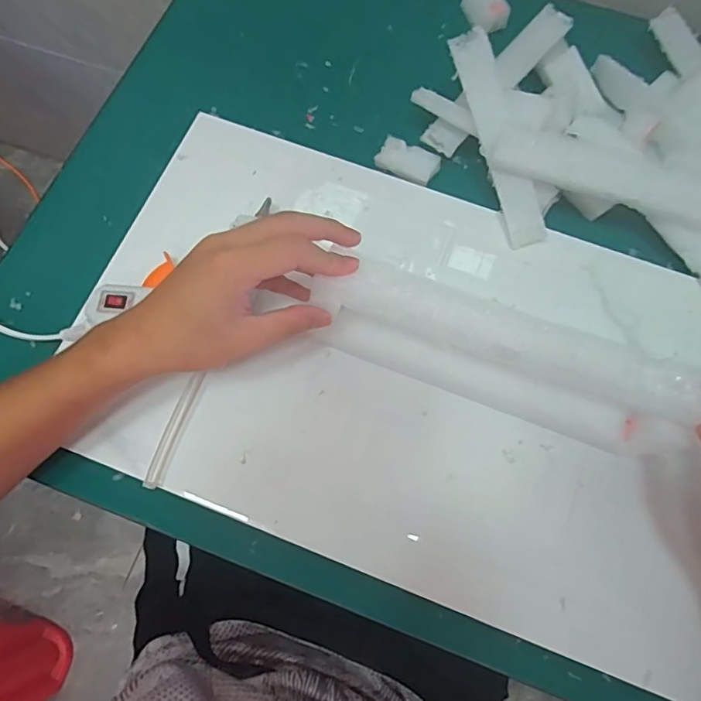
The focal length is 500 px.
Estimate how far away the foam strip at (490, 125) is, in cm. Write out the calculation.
Edges: (466, 33), (530, 245)
True span ≈ 17.5 cm
Span in pixels = √((530 − 466)² + (245 − 33)²) = 221 px
Distance = focal length × true span / span in pixels = 500 × 17.5 / 221 = 39.6 cm
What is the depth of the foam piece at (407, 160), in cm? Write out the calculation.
Edges: (380, 148), (437, 172)
True span ≈ 5.3 cm
Span in pixels = √((437 − 380)² + (172 − 148)²) = 62 px
Distance = focal length × true span / span in pixels = 500 × 5.3 / 62 = 42.7 cm
